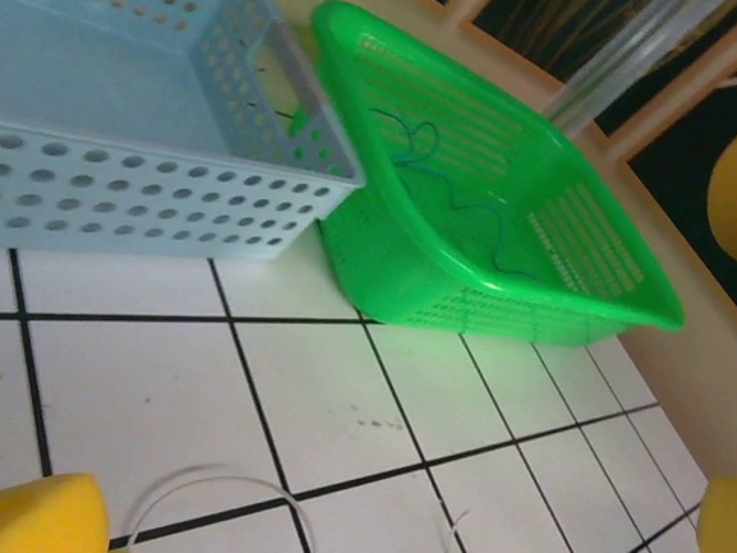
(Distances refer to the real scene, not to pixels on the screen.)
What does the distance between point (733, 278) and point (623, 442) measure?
26.5cm

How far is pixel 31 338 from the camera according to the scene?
25.2cm

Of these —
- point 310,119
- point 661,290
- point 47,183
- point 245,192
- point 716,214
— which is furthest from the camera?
point 716,214

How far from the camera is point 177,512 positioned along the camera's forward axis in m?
0.24

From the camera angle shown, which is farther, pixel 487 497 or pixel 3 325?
pixel 487 497

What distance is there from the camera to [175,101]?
0.41 metres

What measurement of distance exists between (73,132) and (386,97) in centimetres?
33.2

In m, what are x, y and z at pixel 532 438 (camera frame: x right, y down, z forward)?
(0.122, 0.120, 0.438)

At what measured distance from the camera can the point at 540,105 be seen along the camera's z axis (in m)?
0.78

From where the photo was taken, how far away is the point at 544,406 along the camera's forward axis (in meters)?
0.48

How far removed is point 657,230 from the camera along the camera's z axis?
71.3cm

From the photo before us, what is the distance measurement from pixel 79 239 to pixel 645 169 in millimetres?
663

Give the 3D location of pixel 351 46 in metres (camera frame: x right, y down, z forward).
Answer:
(-0.012, -0.175, 0.460)

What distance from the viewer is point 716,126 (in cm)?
67.6

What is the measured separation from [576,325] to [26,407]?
38.9cm

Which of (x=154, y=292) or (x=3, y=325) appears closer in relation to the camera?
(x=3, y=325)

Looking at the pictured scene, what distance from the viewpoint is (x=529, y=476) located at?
1.337 ft

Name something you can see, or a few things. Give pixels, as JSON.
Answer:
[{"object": "thin blue wire", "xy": [499, 214]}]
